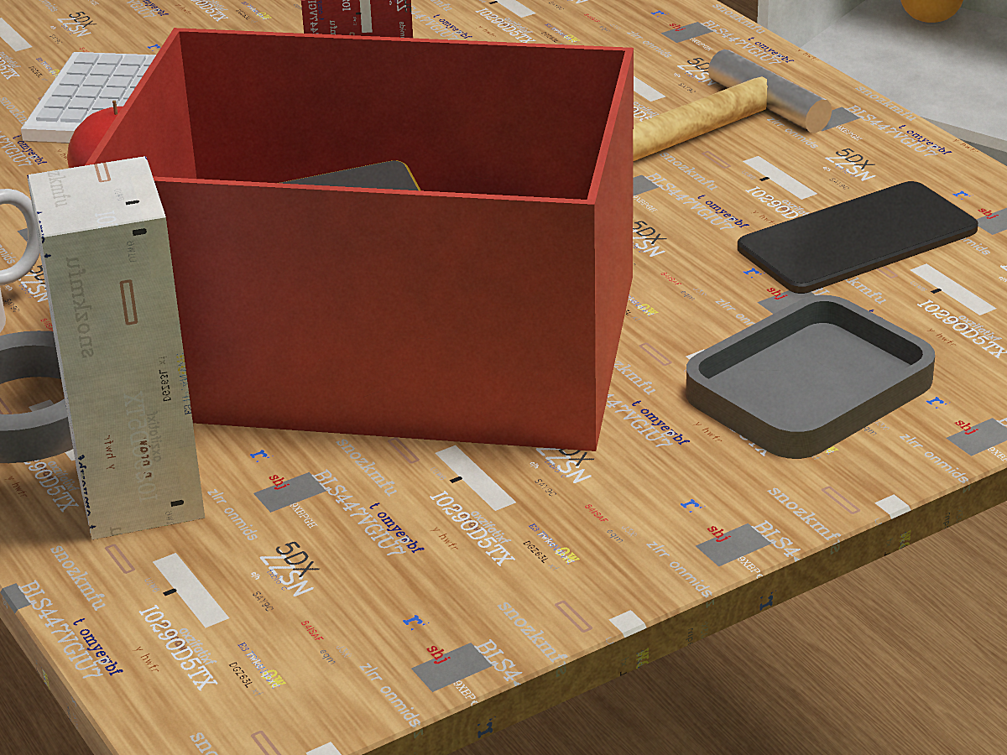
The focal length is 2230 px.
what is distance of the tray at (809, 376) to the camera
[A] 279 centimetres
[B] 139 centimetres

[B] 139 centimetres

What is the direct line distance between the spot at pixel (665, 140) and the spot at pixel (59, 39)?
[A] 26 centimetres
[B] 54 centimetres
[C] 111 centimetres
[D] 229 centimetres

[B] 54 centimetres

Nearer to camera: the box at (118, 344), or the phone at (856, 236)?
[A] the box
[B] the phone

[A] the box

